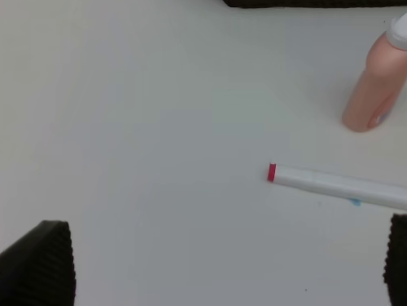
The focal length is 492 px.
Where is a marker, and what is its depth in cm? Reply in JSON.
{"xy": [362, 191], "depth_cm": 40.7}
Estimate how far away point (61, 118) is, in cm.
44.1
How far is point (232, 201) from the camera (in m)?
0.404
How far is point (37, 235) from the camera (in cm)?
10.9
